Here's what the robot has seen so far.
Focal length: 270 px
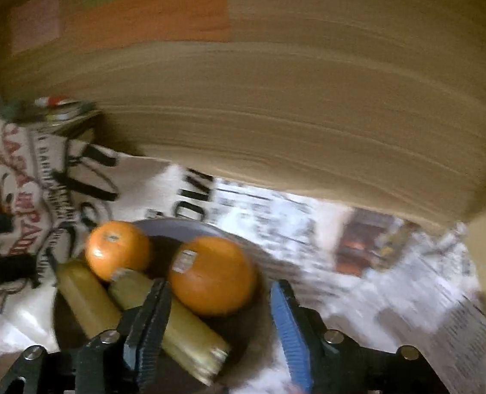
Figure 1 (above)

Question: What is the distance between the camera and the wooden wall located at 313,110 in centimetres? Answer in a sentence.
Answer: The depth of the wooden wall located at 313,110 is 25.3 cm.

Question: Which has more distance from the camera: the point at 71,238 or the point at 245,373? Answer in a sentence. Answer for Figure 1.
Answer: In terms of distance to the camera, between the point at 245,373 and the point at 71,238 the larger belongs to the point at 71,238.

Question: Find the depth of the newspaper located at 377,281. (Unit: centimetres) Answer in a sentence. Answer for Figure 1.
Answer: Relative to the camera, the newspaper located at 377,281 sits at a depth of 25.6 cm.

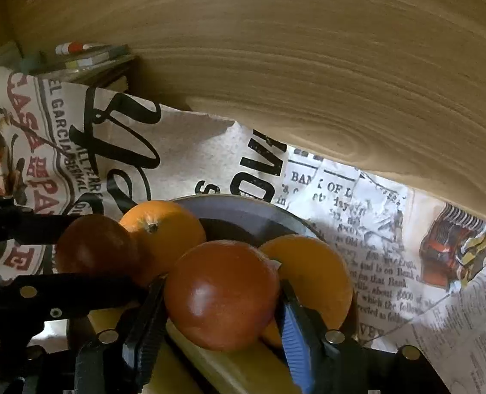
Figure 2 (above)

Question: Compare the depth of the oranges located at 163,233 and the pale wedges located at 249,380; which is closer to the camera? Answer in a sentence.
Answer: In this photo, of the oranges located at 163,233 and the pale wedges located at 249,380, the one closer to the camera is the pale wedges.

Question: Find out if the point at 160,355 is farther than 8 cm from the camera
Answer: Yes.

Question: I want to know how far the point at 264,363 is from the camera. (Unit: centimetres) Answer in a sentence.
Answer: The point at 264,363 is at a depth of 11.2 cm.

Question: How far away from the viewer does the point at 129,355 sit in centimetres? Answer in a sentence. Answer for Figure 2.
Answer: The range from the camera to the point at 129,355 is 6.3 cm.

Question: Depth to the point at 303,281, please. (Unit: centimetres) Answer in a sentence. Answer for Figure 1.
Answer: Measured from the camera, the point at 303,281 is 25.7 cm away.

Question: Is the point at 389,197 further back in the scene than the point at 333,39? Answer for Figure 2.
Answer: Yes.

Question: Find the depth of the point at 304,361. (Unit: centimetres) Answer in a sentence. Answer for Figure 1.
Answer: The distance between the lens and the point at 304,361 is 6.9 cm.

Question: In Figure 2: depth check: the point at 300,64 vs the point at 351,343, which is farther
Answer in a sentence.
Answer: Comparing how far the point at 300,64 and the point at 351,343 are from the camera, the farther is the point at 300,64.

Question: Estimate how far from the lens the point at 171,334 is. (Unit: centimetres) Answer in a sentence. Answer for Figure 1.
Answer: The point at 171,334 is at a depth of 15.9 cm.

